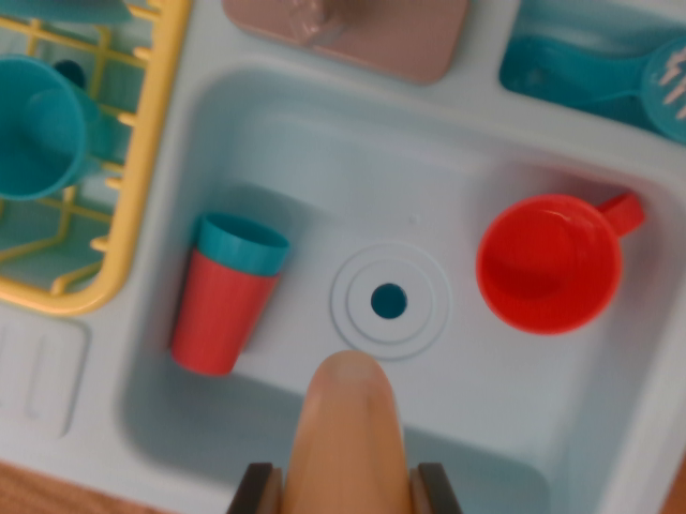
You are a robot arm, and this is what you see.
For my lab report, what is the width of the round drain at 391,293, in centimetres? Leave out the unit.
5.8
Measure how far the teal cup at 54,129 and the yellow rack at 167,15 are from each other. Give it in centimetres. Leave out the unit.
10.4
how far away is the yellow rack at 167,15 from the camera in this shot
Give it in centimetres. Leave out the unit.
24.0
